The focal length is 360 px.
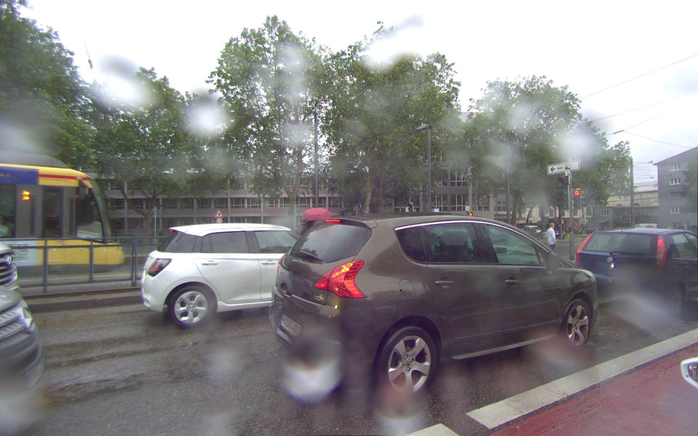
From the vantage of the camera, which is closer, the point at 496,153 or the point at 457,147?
the point at 496,153

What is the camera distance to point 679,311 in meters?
5.71

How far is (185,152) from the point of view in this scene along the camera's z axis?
4862 cm

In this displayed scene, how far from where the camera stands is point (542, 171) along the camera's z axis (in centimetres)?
1708

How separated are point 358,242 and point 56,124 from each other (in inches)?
1232

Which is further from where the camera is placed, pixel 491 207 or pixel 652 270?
pixel 491 207

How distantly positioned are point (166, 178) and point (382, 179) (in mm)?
29139

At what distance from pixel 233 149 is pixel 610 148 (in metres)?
68.0

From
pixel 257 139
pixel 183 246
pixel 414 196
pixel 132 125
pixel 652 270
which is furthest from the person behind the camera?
pixel 414 196

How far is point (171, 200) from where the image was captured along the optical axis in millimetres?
50464

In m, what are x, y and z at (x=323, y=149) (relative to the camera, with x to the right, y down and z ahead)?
(-3.34, -7.97, 41.57)

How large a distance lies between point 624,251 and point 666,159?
302ft

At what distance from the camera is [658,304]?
593cm

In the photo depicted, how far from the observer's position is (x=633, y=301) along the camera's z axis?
618cm

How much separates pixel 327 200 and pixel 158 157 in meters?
26.6

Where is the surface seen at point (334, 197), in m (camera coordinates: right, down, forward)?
(-2.75, -3.57, 56.36)

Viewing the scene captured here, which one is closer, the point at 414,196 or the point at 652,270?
the point at 652,270

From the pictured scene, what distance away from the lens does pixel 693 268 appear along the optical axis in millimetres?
6454

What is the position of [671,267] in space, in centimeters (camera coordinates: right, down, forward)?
(537, 76, 600)

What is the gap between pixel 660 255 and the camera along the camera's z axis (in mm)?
6034

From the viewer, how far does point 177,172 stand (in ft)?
146

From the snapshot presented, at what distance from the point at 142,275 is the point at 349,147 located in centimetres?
3782

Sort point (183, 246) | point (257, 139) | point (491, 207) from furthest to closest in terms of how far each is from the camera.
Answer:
point (491, 207) > point (257, 139) > point (183, 246)
